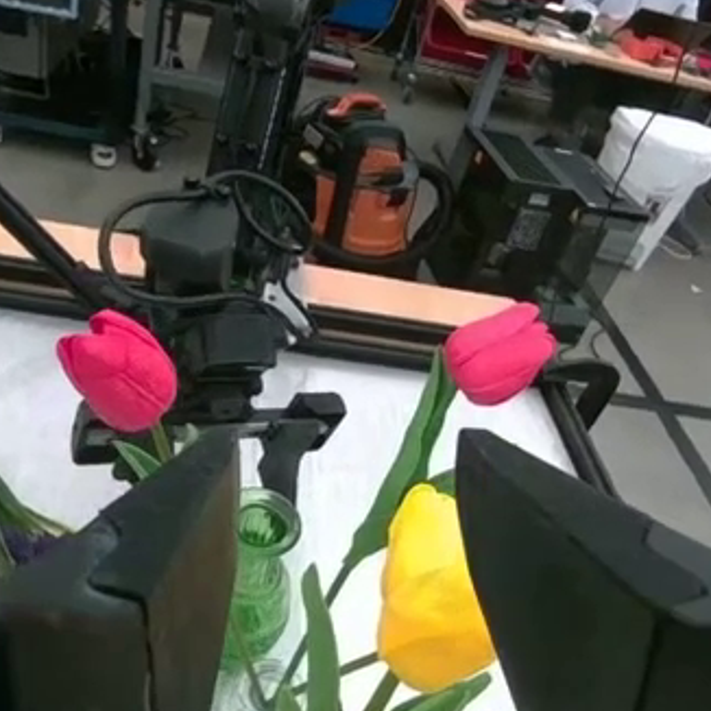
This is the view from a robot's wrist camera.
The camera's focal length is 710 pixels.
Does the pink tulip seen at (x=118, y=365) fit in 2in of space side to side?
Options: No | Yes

Yes

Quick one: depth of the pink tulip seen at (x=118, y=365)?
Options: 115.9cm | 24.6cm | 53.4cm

24.6cm

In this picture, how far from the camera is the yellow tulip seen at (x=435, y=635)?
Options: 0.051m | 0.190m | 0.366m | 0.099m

0.190m

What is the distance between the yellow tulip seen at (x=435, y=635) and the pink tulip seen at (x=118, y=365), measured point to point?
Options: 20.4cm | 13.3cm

13.3cm

